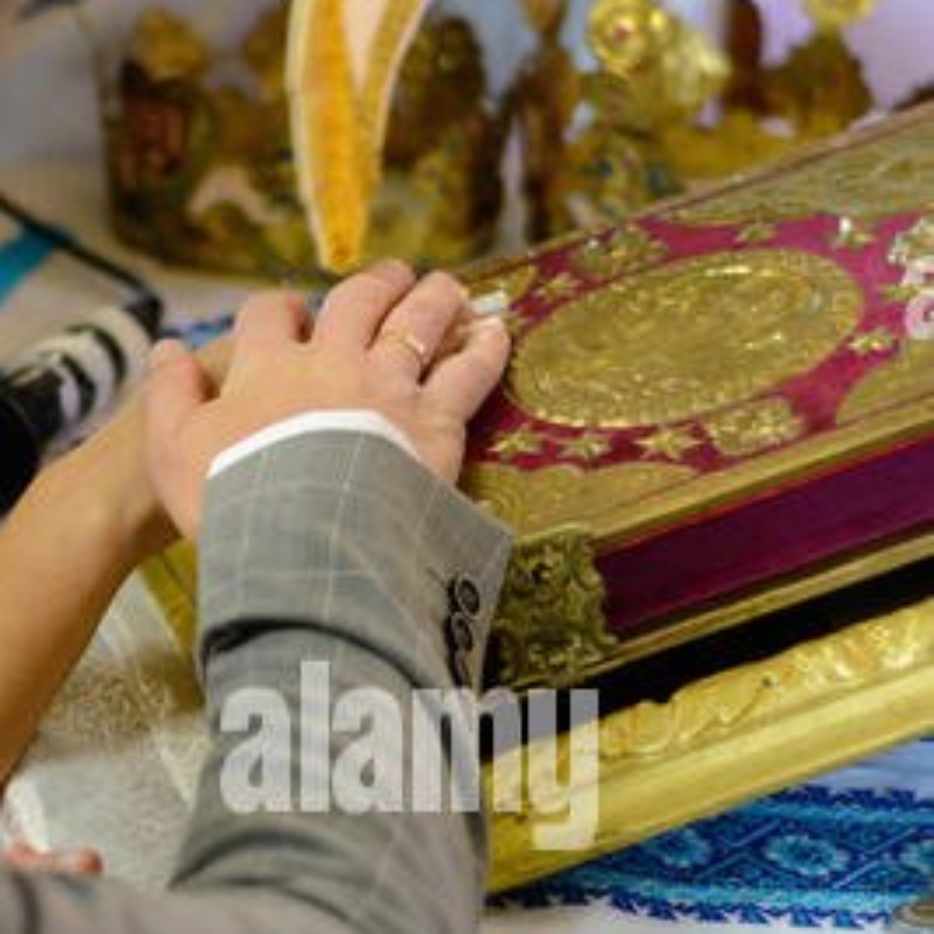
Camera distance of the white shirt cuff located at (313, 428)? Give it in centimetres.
Close to 103.4 centimetres.
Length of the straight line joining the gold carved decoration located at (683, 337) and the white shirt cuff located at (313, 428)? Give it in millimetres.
Close to 256 millimetres.
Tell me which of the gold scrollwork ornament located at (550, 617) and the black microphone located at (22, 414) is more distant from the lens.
The black microphone is more distant.
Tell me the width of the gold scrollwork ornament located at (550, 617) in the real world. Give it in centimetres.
Roughly 4.4 centimetres.
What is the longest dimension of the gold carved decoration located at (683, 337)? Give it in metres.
Somewhere around 0.146 metres.
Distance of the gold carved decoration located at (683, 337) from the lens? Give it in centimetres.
Maybe 123.7 centimetres.
